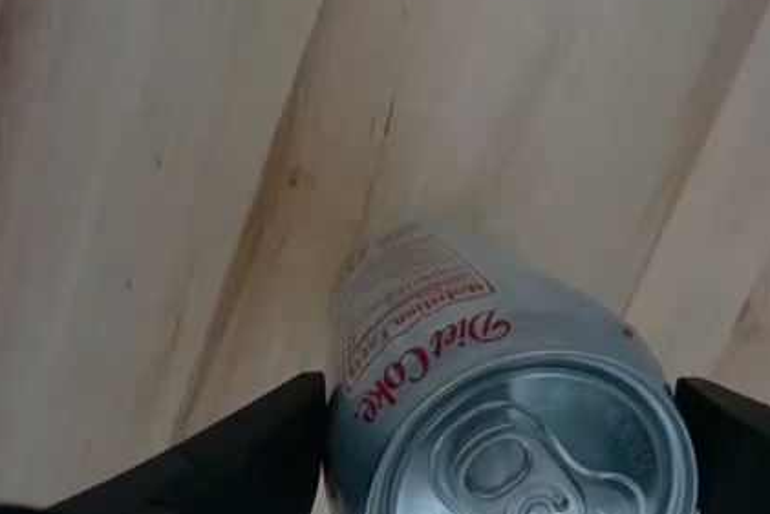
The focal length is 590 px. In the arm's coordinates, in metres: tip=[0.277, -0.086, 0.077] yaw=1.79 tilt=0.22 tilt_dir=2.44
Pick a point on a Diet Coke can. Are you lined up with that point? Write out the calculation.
Diet Coke can: at (502, 456)
Spot straight below the gripper: (515, 408)
Error right in the picture ~ -0.007 m
Error up in the picture ~ 0.001 m
Picture right, in the arm's axes = (cos(yaw), sin(yaw)) = (cos(1.79), sin(1.79)) = (-0.217, 0.976)
Picture up, in the arm's axes = (-sin(yaw), cos(yaw)) = (-0.976, -0.217)
Move = error right * picture right + error up * picture up = -0.007 * (-0.217, 0.976) + 0.001 * (-0.976, -0.217) = (0.001, -0.007) m
Target = tip + move = (0.277, -0.086) + (0.001, -0.007) = (0.278, -0.093) m
Distance to move = sqrt(0.001**2 + (-0.007)**2) = 0.007 m
Lined up (within 0.02 m)? 0.007 < 0.02, so yes
